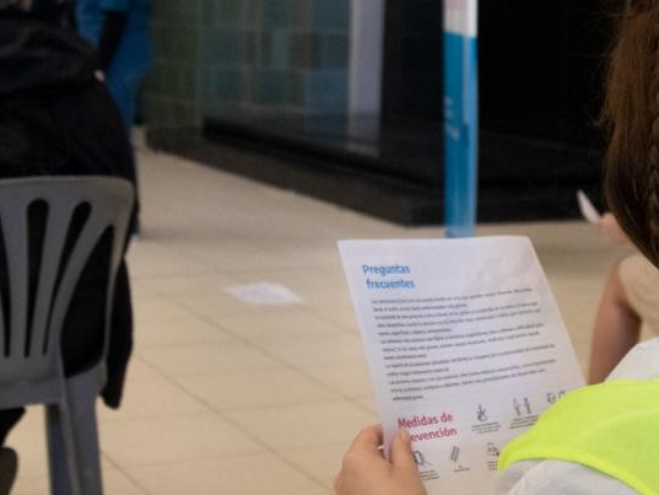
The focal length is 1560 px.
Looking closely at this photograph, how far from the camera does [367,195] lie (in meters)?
7.89

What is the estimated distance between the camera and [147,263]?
21.5 ft

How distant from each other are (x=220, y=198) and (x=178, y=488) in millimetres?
4993

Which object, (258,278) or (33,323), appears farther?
(258,278)

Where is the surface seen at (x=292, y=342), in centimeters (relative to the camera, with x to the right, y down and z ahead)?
(-12, 31, 517)

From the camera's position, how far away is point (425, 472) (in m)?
1.26

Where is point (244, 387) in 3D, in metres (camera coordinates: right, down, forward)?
(-0.24, 0.41, 4.58)

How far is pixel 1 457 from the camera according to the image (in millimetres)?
3166

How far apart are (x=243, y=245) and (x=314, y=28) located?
398 cm

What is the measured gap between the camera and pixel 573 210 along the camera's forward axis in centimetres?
779

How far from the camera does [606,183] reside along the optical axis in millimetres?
1096

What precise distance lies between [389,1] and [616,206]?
9829 millimetres

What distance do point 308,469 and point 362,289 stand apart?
8.72 ft

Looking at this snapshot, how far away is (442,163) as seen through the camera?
7951 millimetres

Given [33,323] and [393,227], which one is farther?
[393,227]

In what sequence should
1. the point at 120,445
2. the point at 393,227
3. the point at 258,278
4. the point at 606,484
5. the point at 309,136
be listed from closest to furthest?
the point at 606,484, the point at 120,445, the point at 258,278, the point at 393,227, the point at 309,136

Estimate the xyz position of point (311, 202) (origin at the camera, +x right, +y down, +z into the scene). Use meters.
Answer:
(-0.10, -0.24, 8.42)

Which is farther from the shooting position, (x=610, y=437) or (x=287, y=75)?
(x=287, y=75)

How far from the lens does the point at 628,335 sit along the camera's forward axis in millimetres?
3528

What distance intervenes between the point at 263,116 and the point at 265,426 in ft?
22.0

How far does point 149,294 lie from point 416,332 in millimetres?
4751

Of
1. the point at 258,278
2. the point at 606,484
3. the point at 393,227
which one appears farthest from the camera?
the point at 393,227

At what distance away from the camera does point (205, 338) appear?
17.1 feet
